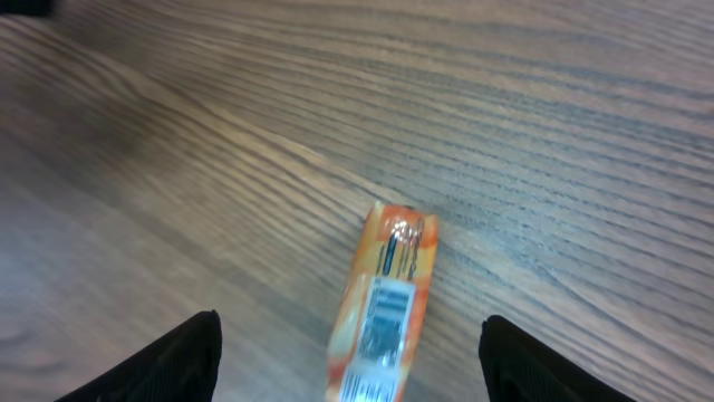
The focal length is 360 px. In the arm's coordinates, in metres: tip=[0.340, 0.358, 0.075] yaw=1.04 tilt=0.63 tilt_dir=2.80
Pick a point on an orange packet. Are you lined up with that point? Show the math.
Orange packet: pixel (383, 307)
Going straight down, the gripper lands at: (366, 316)
Gap right in the image ≈ 0.007 m
Gap up in the image ≈ 0.003 m
Image right, in the arm's axes = (cos(yaw), sin(yaw)) = (cos(1.04), sin(1.04)) = (0.506, 0.862)
Image up, in the arm's axes = (-sin(yaw), cos(yaw)) = (-0.862, 0.506)
Move = gap right × image right + gap up × image up = 0.007 × (0.506, 0.862) + 0.003 × (-0.862, 0.506) = (0.001, 0.008) m
New position = tip + move = (0.340, 0.358) + (0.001, 0.008) = (0.341, 0.366) m
Length of the move = √(0.001² + 0.008²) = 0.008 m
Lined up (within 0.02 m)? 0.008 < 0.02, so yes
